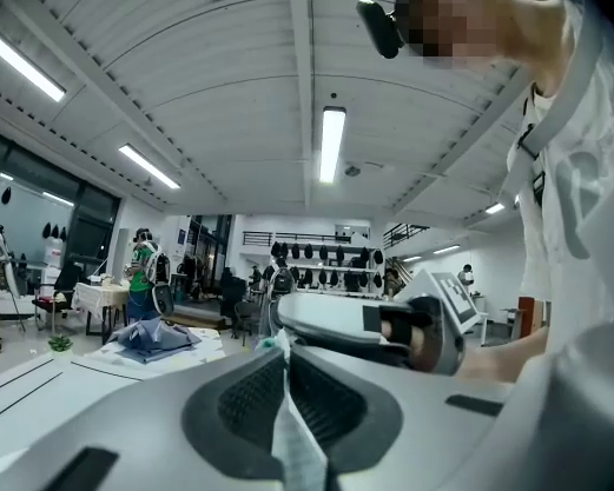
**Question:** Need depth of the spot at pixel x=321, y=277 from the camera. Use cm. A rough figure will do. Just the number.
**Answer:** 308

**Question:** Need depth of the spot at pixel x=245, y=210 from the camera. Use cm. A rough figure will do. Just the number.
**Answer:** 396

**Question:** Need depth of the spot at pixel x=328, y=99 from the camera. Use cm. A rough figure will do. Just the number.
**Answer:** 154

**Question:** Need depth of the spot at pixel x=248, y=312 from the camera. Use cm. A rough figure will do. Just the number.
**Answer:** 290

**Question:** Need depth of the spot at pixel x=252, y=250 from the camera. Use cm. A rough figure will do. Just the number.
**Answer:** 610

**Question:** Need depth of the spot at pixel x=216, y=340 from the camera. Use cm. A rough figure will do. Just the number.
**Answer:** 97

